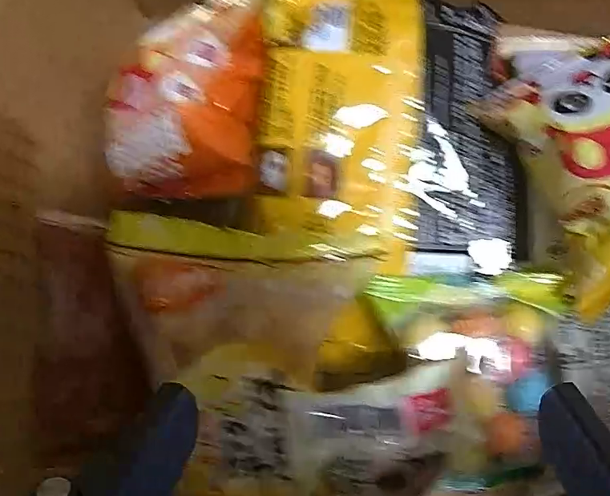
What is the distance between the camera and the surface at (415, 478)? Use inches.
Looks like 5.0 in.

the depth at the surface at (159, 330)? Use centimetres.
Approximately 14.3 cm.

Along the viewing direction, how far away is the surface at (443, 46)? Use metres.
0.167 m or so.

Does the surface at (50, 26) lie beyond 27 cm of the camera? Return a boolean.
False

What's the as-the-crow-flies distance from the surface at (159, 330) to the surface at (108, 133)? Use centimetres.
My estimate is 8.3 cm.

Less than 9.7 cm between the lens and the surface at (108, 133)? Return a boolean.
False

